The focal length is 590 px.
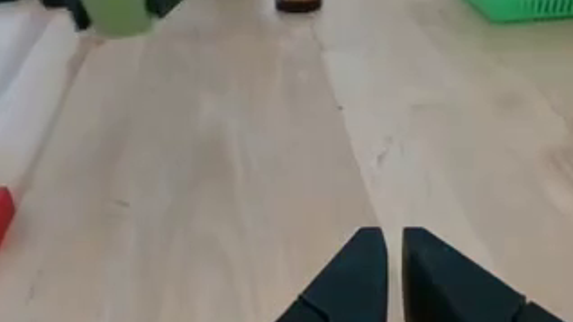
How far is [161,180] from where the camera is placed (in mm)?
342

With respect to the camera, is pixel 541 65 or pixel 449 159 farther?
pixel 541 65

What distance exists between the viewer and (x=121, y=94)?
0.431 meters

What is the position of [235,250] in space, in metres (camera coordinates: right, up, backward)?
(-0.024, -0.044, -0.289)

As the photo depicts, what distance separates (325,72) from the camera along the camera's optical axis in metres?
0.440

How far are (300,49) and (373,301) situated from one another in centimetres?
42.0

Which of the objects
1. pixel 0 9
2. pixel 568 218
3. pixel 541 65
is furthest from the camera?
pixel 0 9

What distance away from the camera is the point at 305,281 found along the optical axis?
268mm

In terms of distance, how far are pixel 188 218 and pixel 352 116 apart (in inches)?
5.29

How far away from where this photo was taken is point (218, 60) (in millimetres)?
472

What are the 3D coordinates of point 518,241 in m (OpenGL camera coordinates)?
(0.113, -0.040, -0.278)

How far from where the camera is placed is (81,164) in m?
0.360

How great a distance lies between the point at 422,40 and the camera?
48.0cm

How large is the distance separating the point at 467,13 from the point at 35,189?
1.272 feet

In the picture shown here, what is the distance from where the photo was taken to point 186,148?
1.204ft

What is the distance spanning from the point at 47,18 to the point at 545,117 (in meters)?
0.455

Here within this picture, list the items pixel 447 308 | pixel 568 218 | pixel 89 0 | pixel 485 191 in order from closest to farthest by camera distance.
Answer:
pixel 447 308 < pixel 89 0 < pixel 568 218 < pixel 485 191

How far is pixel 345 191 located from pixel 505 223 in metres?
0.086

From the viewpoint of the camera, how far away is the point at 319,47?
47.8cm

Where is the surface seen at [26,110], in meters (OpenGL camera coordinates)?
(-0.178, 0.035, -0.419)

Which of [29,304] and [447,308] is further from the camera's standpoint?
[29,304]

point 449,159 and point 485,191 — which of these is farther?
point 449,159

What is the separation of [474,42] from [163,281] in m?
0.326
